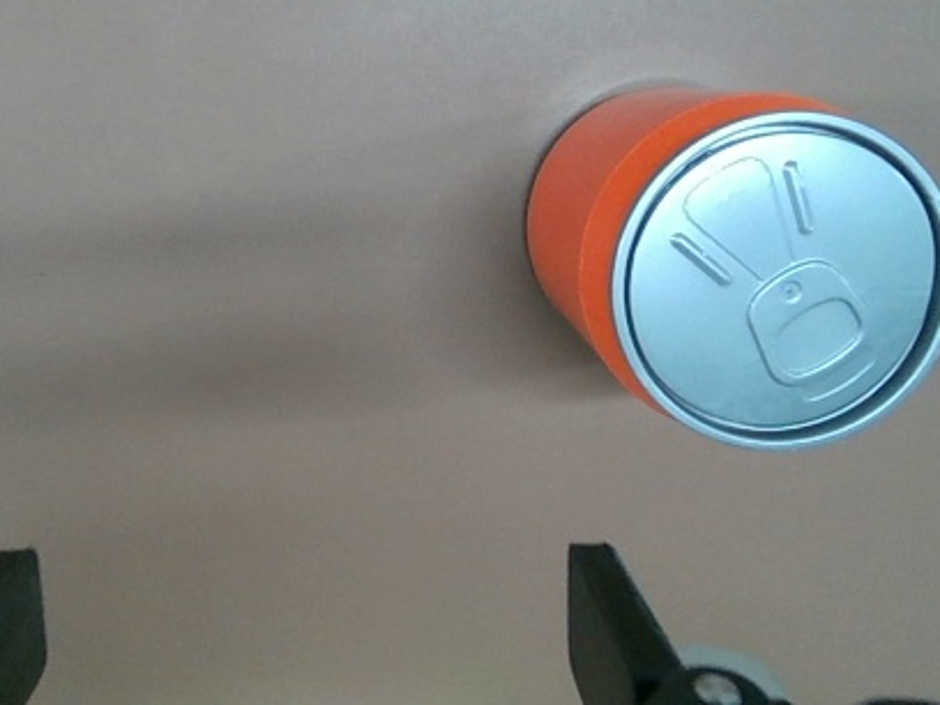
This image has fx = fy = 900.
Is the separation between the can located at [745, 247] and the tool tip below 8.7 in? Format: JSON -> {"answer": false}
